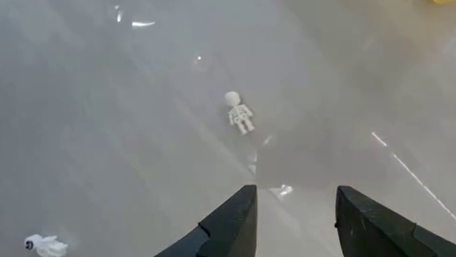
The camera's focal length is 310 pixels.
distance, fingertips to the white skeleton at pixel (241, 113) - 0.143 m.
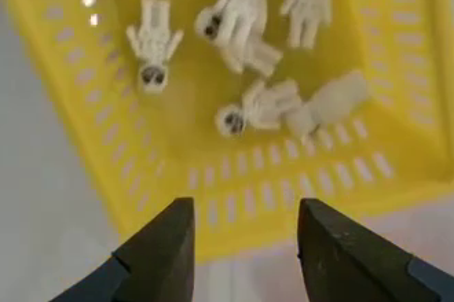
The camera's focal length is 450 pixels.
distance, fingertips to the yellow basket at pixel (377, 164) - 0.070 m.
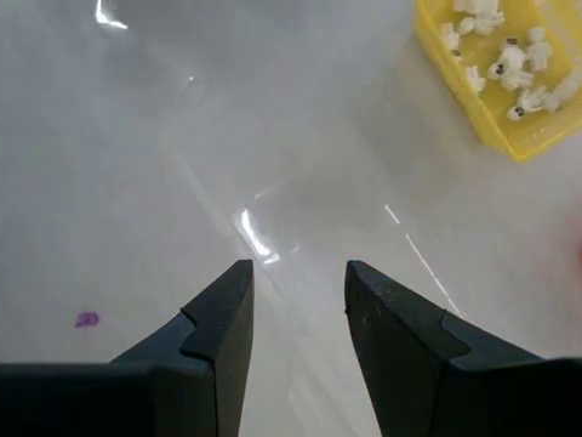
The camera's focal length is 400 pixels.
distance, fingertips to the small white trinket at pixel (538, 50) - 0.335 m.
